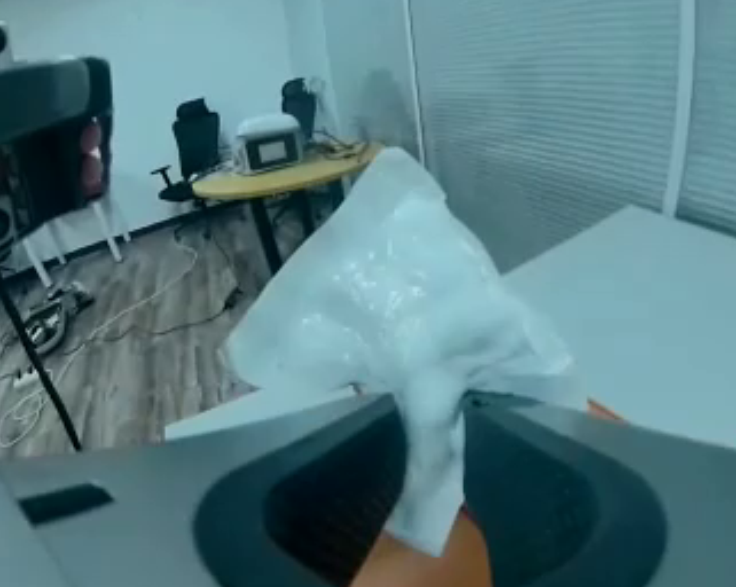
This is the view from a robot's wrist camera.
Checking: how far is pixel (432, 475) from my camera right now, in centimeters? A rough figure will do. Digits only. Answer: 11
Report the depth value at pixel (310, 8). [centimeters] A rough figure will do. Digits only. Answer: 204
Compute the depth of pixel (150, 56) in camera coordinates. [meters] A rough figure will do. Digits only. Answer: 2.52
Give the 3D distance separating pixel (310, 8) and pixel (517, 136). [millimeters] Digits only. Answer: 2136
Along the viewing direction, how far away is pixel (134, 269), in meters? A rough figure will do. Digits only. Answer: 2.74
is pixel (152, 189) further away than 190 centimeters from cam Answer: Yes.
